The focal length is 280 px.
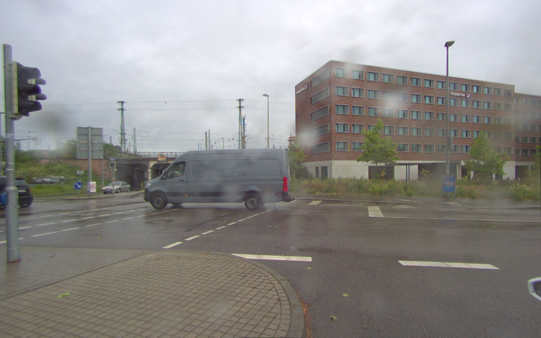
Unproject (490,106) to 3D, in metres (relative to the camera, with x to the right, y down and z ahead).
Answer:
(46.48, -13.20, 59.28)

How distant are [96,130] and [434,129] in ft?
183

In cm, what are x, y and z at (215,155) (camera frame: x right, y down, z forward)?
(-253, -68, 1225)

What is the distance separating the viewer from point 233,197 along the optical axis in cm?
1211

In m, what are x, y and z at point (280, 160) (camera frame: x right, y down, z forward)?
(0.34, -0.42, 11.86)

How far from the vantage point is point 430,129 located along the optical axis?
53.9m

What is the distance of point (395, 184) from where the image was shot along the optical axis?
18803 mm

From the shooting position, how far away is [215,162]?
12.2m

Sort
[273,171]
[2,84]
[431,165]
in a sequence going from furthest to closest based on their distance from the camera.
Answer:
[431,165] > [273,171] > [2,84]

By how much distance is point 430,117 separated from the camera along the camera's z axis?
53694 millimetres

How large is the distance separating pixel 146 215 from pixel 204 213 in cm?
354

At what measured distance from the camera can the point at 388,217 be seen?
349 inches

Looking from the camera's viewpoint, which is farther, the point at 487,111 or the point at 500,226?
the point at 487,111

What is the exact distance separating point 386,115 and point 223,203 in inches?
1803

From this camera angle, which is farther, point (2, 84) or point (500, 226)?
point (500, 226)

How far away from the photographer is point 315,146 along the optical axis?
169 feet

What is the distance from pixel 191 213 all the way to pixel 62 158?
47512 mm

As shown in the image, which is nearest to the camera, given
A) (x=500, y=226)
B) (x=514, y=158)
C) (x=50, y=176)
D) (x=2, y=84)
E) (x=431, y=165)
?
(x=2, y=84)

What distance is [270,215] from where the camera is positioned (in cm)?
1166

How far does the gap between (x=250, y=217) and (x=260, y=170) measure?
6.39 feet

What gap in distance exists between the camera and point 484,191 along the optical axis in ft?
52.4

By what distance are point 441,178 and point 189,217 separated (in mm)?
14351

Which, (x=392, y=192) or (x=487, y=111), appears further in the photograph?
(x=487, y=111)
